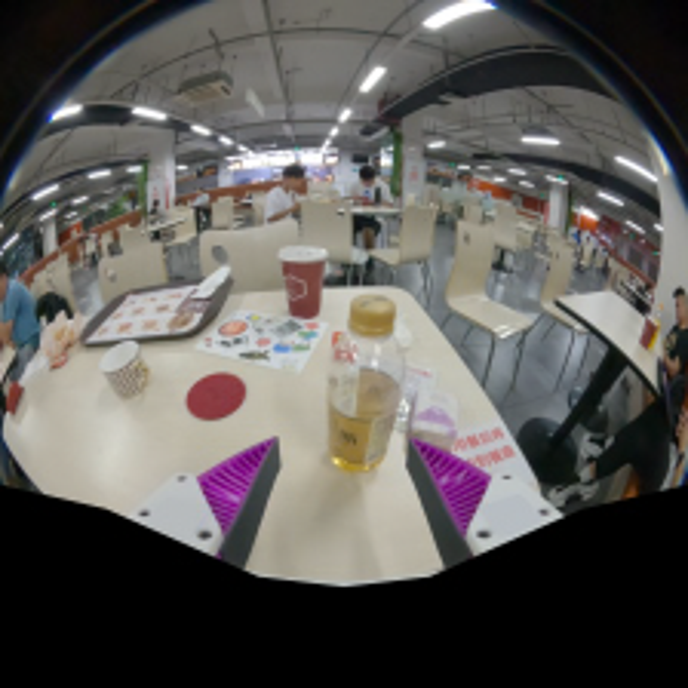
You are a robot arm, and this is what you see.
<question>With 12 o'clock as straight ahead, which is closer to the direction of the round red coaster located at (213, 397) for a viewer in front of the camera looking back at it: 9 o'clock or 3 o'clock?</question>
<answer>3 o'clock.</answer>
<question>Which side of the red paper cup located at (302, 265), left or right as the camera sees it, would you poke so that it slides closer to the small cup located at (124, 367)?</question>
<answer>Right.</answer>
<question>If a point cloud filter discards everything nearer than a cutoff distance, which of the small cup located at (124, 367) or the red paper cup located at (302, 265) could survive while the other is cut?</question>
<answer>The red paper cup.</answer>
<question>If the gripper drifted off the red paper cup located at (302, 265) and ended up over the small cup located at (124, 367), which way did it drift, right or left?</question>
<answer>Left.</answer>
